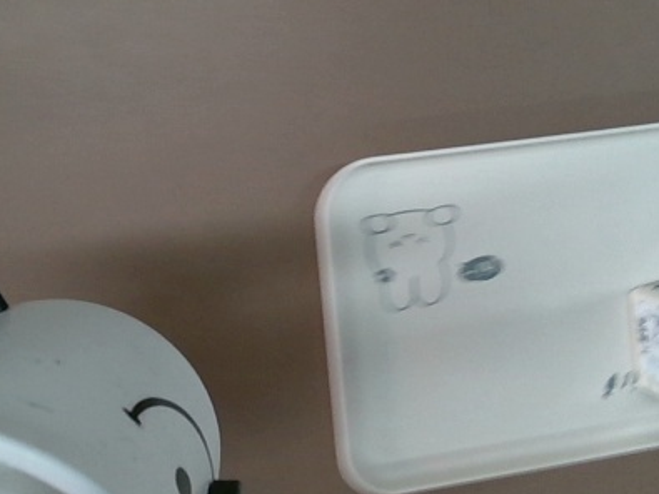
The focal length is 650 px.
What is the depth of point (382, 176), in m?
0.391
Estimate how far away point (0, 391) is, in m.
0.124
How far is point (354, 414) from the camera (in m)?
0.420
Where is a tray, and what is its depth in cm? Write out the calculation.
Pixel: (479, 266)
Endpoints: (537, 139), (576, 461)
Size in pixels = √((576 - 537)² + (461 - 139)²) = 324 px
Real size ≈ 22.3 cm
Depth = focal length · real size / size in pixels = 650 · 22.3 / 324 = 44.7 cm
